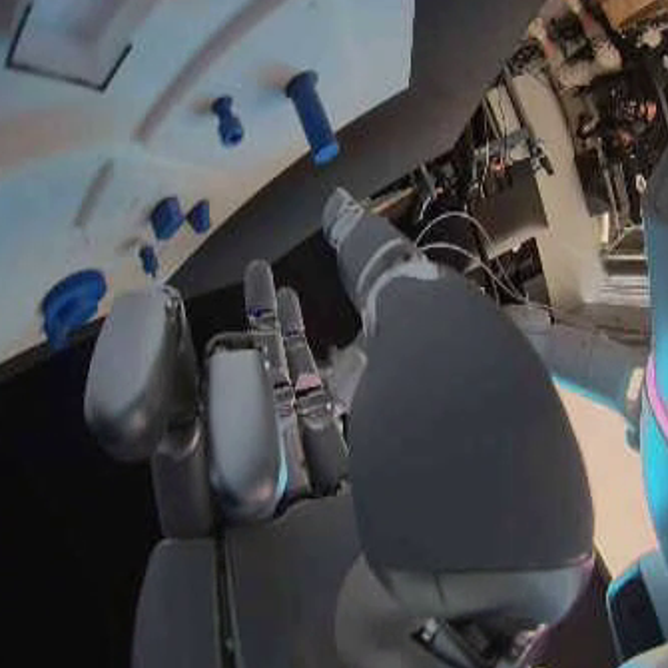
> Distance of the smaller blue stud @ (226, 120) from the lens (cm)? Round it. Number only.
12
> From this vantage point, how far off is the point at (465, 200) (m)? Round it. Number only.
0.63
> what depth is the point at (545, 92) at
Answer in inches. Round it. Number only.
71
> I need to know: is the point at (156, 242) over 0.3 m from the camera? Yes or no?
no
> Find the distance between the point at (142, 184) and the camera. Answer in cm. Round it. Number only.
13
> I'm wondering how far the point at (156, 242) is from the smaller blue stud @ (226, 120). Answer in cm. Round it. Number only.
13
